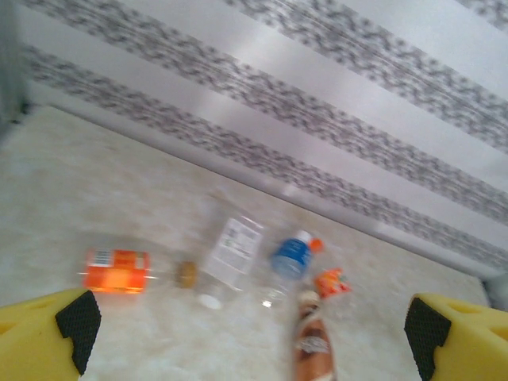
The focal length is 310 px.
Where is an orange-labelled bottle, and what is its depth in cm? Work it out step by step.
Position in the image: (116, 269)
Opposite edges: (84, 271), (148, 271)
Span in the image = 148 - 84 = 64 px
Physical span ≈ 7.8 cm
Depth = focal length · physical span / span in the image = 310 · 7.8 / 64 = 37.8 cm
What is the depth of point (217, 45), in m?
0.47
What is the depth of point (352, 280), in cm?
63.8
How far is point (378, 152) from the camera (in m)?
0.59
